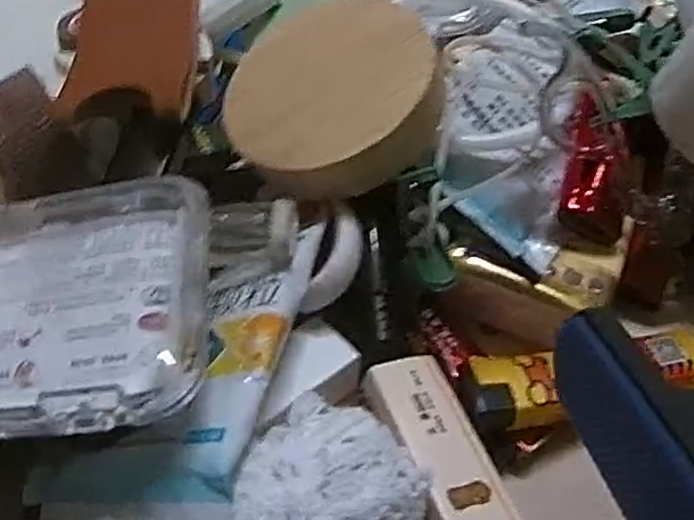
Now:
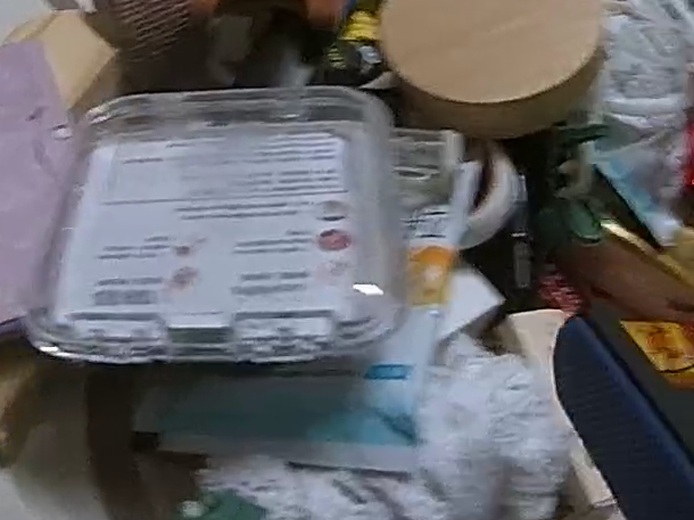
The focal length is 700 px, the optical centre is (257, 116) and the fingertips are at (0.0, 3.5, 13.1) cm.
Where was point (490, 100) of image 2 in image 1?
[321, 164]
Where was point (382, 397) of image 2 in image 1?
[199, 460]
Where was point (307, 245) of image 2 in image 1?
[127, 327]
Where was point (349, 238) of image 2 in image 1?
[167, 317]
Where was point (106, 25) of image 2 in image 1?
out of view
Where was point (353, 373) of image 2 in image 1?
[174, 440]
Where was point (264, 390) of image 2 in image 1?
[112, 461]
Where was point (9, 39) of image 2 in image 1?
out of view
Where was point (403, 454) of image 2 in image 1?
[222, 510]
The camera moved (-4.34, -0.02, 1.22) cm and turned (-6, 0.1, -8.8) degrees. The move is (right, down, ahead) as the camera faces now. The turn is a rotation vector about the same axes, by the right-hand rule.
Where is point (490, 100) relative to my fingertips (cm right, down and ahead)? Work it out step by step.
Same point in image 1: (321, 164)
Lens distortion: small
Corrected for the turn = (321, 164) rotated by (6, -0.1, 8.8) degrees = (317, 100)
Parallax in x = 317 - 490 = -173 px
Pixels from centre = 317 - 257 = 60 px
Depth = (focal length * move right - pixels from centre * move ahead) / parallax = (700 * (-4.34) - 60 * 1.22) / (-173) = (-3038 - 73.2) / (-173) = -3111.2 / (-173) = 18.0 cm
Right of the camera ~ 6.3 cm
Down from the camera ~ -0.4 cm
From the fingertips = (right, down, depth) - fingertips = (6.3, -0.4, 18.0) - (0.0, 3.5, 13.1) = (6.3, -3.9, 4.9) cm
If I closed now, would that point be between the fingertips? no
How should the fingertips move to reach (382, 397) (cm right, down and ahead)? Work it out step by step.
Same point in image 1: (199, 460)
Lens distortion: too large to triangulate
Depth by eye ~ 11.9 cm
Right of the camera ~ 2.3 cm
Down from the camera ~ 5.1 cm
From the fingertips = (right, down, depth) - fingertips = (2.3, 5.1, 11.9) - (0.0, 3.5, 13.1) = (2.3, 1.6, -1.2) cm
If I closed now, would that point be between the fingertips? maybe
